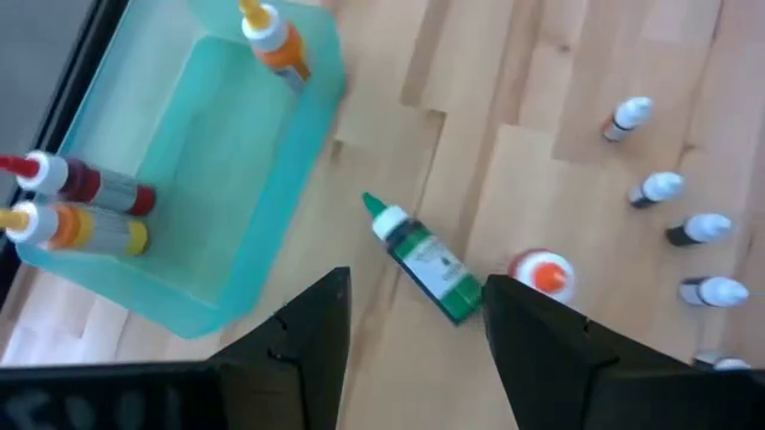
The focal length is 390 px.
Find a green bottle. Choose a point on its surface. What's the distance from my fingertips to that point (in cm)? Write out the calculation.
Where the fingertips would meet: pixel (421, 286), depth: about 11.0 cm
Green bottle: pixel (428, 262), depth: about 26.9 cm
Ahead = object depth - fingertip depth = 26.9 - 11.0 = 15.9 cm
Right of the fingertips: about 2.0 cm
Down from the fingertips: about 1.1 cm
Distance = sqrt(ahead^2 + right^2 + down^2) = sqrt(15.9^2 + 2.0^2 + 1.1^2) = 16.1 cm
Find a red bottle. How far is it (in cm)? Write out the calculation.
Location: (54, 174)
Edge pixels: (73, 200), (81, 161)
Apparent span = sqrt((81 - 73)^2 + (200 - 161)^2) = 40 px
Actual span: about 2.9 cm
Depth = focal length * actual span / apparent span = 390 * 2.9 / 40 = 28.3 cm
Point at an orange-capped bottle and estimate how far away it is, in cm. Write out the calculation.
Location: (269, 31)
Edge pixels: (258, 57), (291, 24)
Apparent span = sqrt((291 - 258)^2 + (57 - 24)^2) = 47 px
Actual span: about 3.3 cm
Depth = focal length * actual span / apparent span = 390 * 3.3 / 47 = 27.4 cm
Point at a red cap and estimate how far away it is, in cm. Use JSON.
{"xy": [22, 166], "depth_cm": 25.7}
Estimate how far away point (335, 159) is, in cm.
33.2
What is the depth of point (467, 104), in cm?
31.9
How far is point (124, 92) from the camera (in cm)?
38.5
